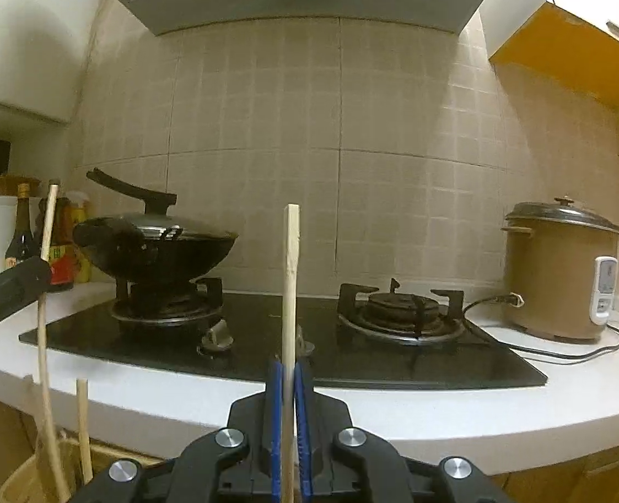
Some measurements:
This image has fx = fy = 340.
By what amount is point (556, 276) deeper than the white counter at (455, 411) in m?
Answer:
0.21
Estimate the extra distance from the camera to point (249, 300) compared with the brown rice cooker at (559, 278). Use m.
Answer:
0.19
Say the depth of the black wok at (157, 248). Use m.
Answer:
0.45
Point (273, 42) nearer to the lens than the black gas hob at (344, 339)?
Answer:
no
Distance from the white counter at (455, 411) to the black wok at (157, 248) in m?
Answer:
0.42
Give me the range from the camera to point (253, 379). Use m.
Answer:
0.32
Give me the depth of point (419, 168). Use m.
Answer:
0.80
